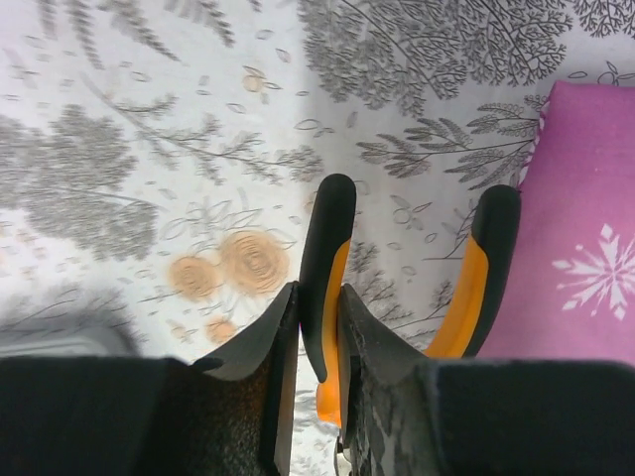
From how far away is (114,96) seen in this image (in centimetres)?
19.7

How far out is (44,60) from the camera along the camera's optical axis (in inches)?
7.79

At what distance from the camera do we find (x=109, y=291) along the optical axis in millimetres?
246

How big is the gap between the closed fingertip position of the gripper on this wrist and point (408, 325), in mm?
83

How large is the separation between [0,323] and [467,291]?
1.055ft

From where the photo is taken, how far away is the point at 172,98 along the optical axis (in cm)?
19.1

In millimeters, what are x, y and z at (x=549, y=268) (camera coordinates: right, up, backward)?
(93, -11, -157)

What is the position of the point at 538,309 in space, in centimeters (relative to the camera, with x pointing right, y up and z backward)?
(9.3, -2.9, -16.6)

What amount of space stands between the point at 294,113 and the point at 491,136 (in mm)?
89

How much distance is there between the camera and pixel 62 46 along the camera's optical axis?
19.3 centimetres

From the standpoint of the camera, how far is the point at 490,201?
0.117 metres

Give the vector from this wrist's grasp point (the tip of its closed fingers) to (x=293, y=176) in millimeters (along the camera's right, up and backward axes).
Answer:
(-13, 52, -44)

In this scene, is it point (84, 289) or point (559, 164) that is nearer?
point (559, 164)

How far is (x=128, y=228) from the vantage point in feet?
0.738

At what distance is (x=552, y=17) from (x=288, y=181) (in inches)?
5.08

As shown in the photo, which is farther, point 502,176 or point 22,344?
point 22,344

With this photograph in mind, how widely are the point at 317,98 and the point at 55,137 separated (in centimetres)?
15.0

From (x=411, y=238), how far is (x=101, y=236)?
0.591 ft

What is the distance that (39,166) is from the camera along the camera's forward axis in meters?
0.222

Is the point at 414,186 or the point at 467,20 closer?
the point at 467,20

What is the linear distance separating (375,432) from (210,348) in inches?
8.16

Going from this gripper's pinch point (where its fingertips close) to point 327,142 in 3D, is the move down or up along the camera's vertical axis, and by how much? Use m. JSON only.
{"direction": "up", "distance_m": 0.066}

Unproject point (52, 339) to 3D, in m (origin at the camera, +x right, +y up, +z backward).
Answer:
(-0.172, -0.062, -0.245)

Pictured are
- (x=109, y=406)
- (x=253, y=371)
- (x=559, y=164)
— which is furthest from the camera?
(x=559, y=164)

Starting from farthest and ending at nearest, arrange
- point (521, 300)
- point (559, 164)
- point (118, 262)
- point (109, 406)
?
point (118, 262) > point (521, 300) > point (559, 164) > point (109, 406)

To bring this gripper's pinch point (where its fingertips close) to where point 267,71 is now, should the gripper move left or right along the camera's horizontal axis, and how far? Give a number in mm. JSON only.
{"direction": "left", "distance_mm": 24}

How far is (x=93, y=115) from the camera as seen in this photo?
0.667ft
